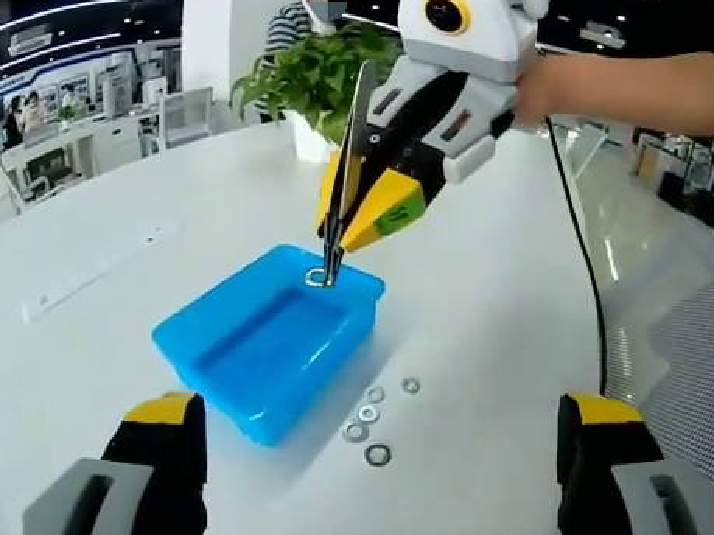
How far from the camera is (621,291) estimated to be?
1.046ft

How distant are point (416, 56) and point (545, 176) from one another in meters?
0.785

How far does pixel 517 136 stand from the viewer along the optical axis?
1.333 metres

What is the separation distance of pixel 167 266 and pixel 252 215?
17.1cm

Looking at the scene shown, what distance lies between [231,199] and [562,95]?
0.533 metres

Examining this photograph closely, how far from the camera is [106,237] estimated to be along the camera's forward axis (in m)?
0.433

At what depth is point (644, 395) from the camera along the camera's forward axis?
19.3cm

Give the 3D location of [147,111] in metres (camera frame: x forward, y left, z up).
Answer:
(2.109, 1.786, 1.264)

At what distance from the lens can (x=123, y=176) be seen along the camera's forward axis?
2.312ft

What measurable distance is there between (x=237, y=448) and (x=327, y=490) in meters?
0.070

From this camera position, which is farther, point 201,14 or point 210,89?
point 201,14

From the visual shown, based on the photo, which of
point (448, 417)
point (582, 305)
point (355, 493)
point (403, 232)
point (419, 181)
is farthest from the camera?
point (403, 232)

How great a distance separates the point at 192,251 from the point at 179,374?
0.782ft

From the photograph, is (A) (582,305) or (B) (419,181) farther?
(A) (582,305)

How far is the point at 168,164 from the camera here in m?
0.774

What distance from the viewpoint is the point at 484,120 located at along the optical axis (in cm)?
15.1

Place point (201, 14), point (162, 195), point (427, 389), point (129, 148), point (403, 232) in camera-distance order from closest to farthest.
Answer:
1. point (427, 389)
2. point (403, 232)
3. point (162, 195)
4. point (129, 148)
5. point (201, 14)

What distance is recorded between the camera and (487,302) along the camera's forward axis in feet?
1.109

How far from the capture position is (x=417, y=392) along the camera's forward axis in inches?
9.65

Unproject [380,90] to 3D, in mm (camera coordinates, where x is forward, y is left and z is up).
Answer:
(184, -13, 110)

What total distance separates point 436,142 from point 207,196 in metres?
0.528

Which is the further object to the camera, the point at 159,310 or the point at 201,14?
the point at 201,14

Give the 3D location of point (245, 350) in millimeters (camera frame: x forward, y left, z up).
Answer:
(273, 99, -74)
